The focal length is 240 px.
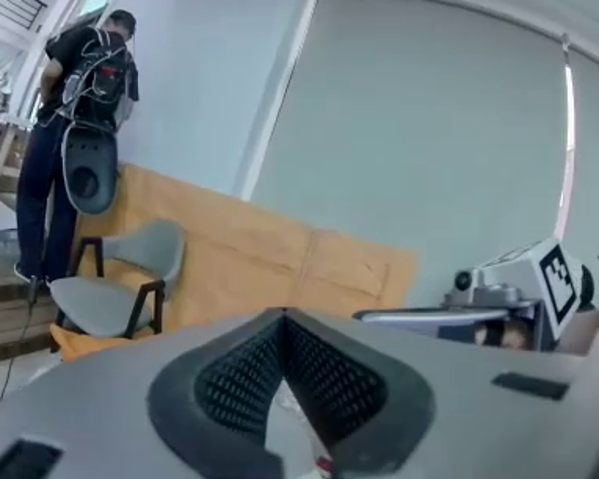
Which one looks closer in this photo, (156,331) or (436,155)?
(156,331)

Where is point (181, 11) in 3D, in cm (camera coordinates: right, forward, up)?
(-86.0, 109.0, 163.6)

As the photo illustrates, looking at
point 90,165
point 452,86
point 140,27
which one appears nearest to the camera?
point 90,165

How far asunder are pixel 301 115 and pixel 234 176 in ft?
1.67

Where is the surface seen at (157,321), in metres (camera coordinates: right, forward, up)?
(-0.590, 0.913, -0.374)

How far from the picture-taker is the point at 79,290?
2.623 ft

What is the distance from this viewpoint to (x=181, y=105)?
112.2 centimetres

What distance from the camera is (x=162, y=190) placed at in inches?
44.46

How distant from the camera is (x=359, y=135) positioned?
111.9 centimetres

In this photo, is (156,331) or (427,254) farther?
(427,254)

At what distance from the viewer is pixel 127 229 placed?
1187 mm

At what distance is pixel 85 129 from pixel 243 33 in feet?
3.38

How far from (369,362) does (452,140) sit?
52.27 inches

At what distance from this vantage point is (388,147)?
43.25 inches

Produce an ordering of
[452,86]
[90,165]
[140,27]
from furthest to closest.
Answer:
[140,27], [452,86], [90,165]

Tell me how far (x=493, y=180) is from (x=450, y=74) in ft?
2.04

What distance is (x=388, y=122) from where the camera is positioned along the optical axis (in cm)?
108.4

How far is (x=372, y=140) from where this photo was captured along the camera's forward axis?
1109 millimetres

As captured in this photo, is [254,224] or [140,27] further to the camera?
[140,27]

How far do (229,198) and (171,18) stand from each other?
1549 mm

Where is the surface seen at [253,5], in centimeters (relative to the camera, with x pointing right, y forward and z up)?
(-26.3, 98.5, 142.0)

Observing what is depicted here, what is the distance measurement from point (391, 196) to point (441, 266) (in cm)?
42.8

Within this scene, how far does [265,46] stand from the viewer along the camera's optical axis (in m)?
0.99
